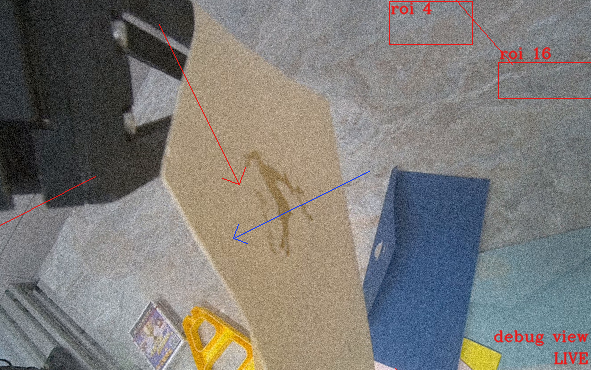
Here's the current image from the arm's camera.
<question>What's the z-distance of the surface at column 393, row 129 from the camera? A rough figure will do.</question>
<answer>433 mm</answer>
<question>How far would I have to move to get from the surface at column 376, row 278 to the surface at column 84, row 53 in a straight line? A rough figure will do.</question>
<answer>337 mm</answer>
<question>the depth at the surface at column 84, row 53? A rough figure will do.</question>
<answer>104 mm</answer>
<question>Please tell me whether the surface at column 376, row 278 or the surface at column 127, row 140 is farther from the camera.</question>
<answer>the surface at column 376, row 278</answer>
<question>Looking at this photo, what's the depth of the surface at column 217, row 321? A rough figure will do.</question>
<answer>394 mm</answer>
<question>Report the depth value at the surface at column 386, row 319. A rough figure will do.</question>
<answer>332 mm</answer>
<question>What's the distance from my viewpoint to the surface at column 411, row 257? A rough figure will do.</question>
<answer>352 mm</answer>
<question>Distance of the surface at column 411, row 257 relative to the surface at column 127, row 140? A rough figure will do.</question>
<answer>324 mm</answer>
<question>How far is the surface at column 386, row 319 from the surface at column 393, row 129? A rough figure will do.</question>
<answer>239 mm</answer>
